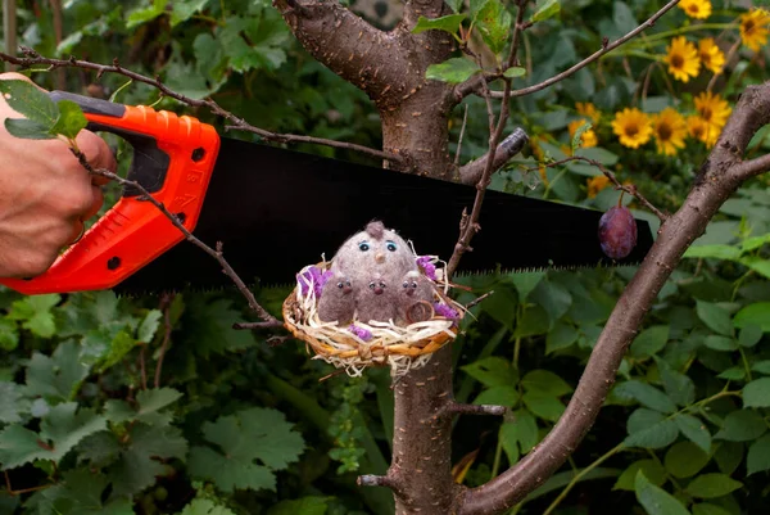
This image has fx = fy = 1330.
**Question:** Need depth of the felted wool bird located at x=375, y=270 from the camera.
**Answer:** Around 82.6 cm

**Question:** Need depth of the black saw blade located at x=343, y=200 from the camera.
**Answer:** Around 99.3 cm

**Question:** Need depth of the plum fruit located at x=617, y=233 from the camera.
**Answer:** Around 100.8 cm

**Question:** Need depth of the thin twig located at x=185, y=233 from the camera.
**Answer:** Around 83.4 cm

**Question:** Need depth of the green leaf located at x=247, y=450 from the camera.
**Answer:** Around 121.8 cm

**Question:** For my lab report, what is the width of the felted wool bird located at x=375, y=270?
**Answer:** Around 6.2 cm

